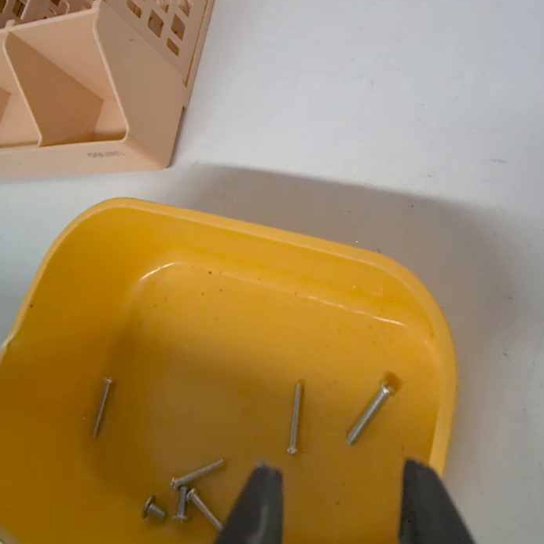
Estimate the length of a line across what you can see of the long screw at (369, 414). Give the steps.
Actual size ≈ 3.3 cm
Endpoints: (350, 444), (388, 385)
Apparent size = √((388 − 350)² + (444 − 385)²) = 70 px
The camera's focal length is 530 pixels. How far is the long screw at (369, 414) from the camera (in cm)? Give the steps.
Depth = focal length × actual size / apparent size = 530 × 3.3 / 70 = 25.0 cm
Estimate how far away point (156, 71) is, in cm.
37.3
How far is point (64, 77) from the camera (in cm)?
40.1
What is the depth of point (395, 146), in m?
0.321
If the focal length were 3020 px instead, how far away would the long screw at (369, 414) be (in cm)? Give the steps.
Depth = focal length × actual size / apparent size = 3020 × 3.3 / 70 = 142.4 cm
